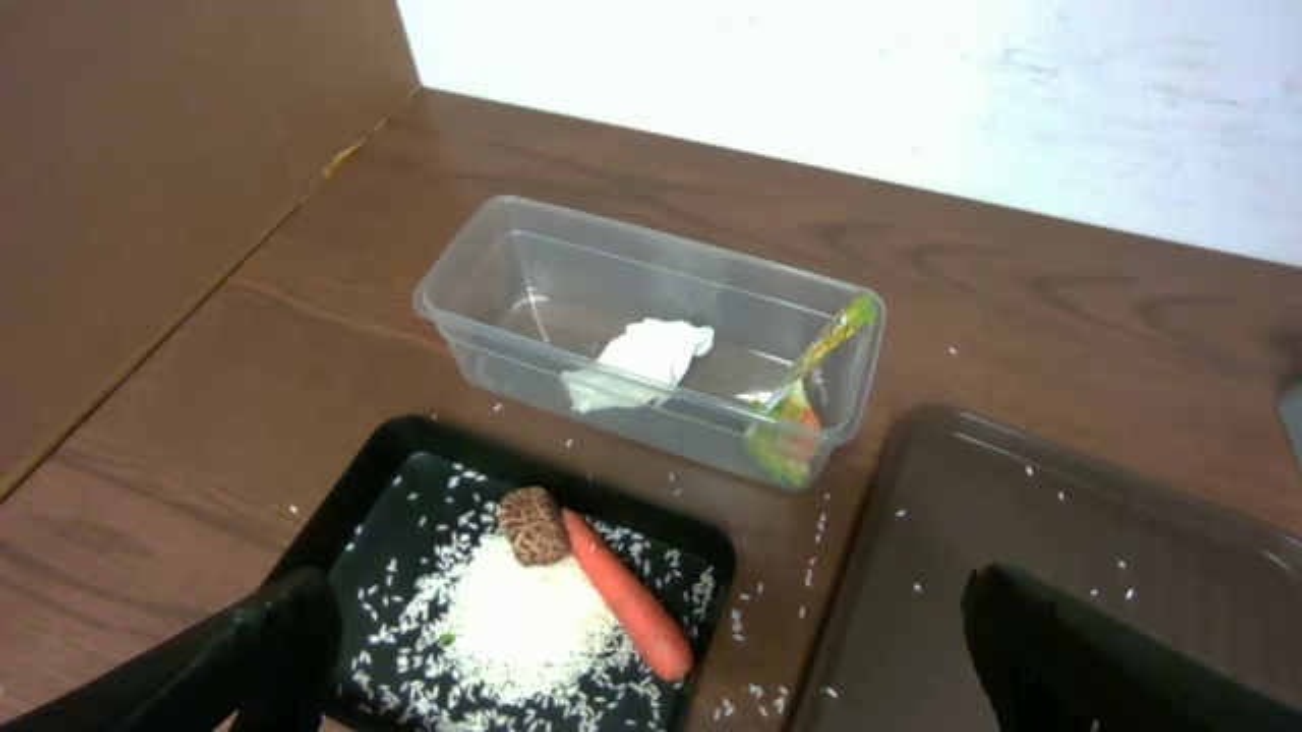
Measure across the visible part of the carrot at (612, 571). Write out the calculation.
Physical size ≈ 12.8 cm
Edges: (573, 513), (683, 676)
Apparent size = √((683 - 573)² + (676 - 513)²) = 197 px
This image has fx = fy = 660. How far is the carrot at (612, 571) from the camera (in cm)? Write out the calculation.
Distance = focal length · physical size / apparent size = 660 · 12.8 / 197 = 42.9 cm
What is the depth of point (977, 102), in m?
0.596
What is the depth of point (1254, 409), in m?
0.518
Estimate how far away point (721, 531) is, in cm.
43.2
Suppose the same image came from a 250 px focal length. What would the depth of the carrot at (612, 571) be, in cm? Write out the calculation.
Distance = focal length · physical size / apparent size = 250 · 12.8 / 197 = 16.2 cm
